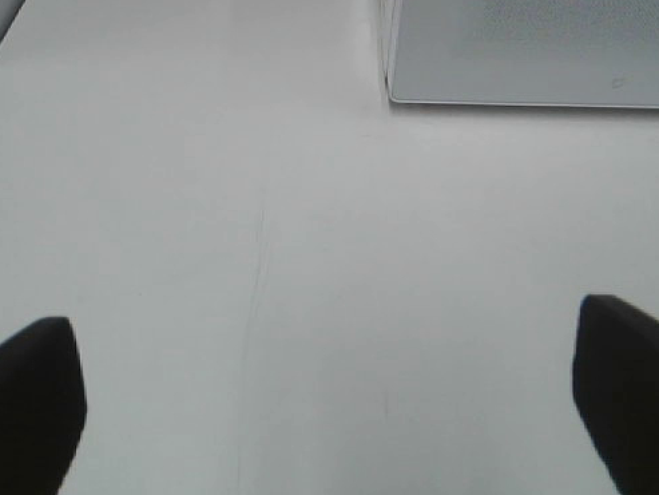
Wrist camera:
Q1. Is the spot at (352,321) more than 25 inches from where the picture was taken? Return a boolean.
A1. False

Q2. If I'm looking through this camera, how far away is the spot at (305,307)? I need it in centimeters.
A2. 42.9 centimeters

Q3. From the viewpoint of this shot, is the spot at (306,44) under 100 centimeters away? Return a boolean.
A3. True

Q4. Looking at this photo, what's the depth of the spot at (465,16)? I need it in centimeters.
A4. 45.8 centimeters

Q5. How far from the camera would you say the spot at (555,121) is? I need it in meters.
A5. 0.535 meters

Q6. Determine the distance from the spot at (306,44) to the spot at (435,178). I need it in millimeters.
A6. 197 millimeters

